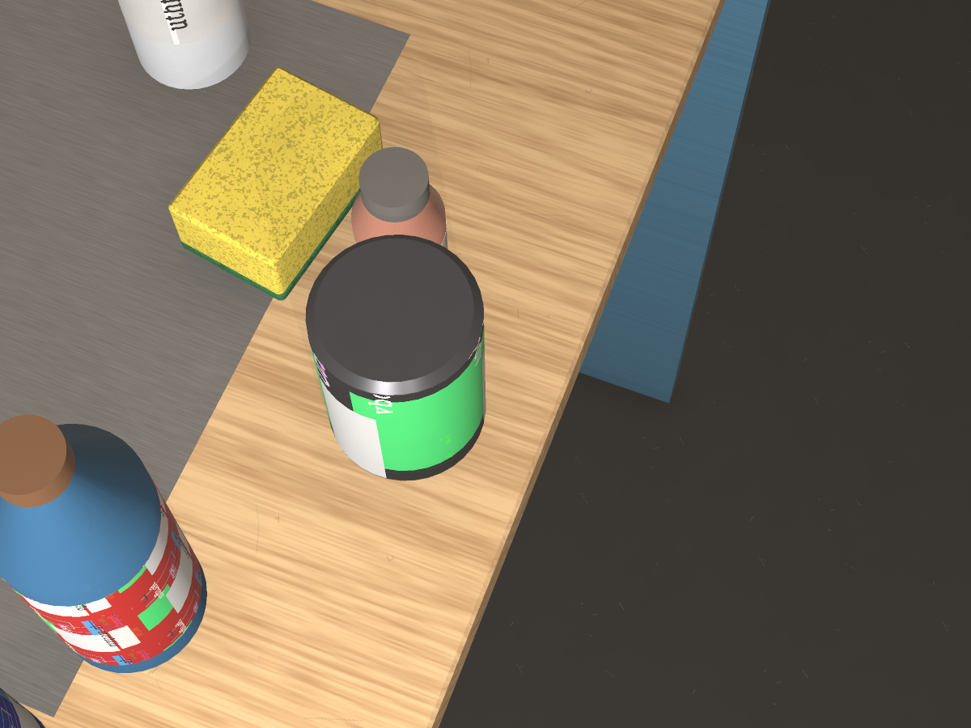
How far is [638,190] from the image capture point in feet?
2.696

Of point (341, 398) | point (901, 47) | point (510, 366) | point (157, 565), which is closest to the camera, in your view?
point (157, 565)

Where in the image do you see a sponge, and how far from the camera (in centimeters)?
(277, 183), 77.8 centimeters

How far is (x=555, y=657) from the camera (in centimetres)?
160.9

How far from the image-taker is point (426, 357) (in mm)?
665

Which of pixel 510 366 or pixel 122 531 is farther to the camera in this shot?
pixel 510 366

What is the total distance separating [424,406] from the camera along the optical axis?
678 millimetres

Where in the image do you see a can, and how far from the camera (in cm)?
(400, 355), 66.5 cm

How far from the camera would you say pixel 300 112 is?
2.607ft

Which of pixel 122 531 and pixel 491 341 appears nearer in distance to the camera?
pixel 122 531

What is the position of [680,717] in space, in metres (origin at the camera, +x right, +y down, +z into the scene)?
(0.190, 0.343, 1.584)

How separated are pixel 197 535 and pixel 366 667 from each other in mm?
100

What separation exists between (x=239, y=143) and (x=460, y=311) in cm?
17.9

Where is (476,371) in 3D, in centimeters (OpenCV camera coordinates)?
(-0.4, 0.3, 69.3)

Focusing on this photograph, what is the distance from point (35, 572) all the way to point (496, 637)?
1050mm

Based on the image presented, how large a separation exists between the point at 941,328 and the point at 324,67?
107.2cm

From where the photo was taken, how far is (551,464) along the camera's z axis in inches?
66.60

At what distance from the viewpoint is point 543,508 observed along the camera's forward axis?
1672 millimetres

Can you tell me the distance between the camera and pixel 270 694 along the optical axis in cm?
72.0
